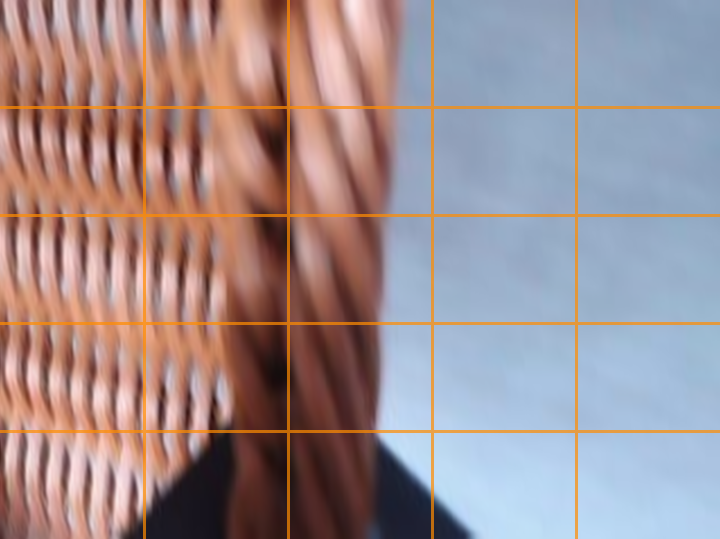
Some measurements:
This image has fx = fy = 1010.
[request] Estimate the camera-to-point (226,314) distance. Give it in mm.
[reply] 93
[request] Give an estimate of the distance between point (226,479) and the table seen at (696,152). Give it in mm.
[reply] 223
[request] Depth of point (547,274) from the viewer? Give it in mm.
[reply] 310
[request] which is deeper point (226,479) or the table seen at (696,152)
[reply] table seen at (696,152)
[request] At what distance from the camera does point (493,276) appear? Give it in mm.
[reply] 315
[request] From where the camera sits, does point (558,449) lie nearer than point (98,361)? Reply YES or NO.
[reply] NO
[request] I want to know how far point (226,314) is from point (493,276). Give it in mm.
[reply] 228
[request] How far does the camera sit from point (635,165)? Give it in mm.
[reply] 299
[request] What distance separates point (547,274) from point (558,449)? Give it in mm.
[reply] 55
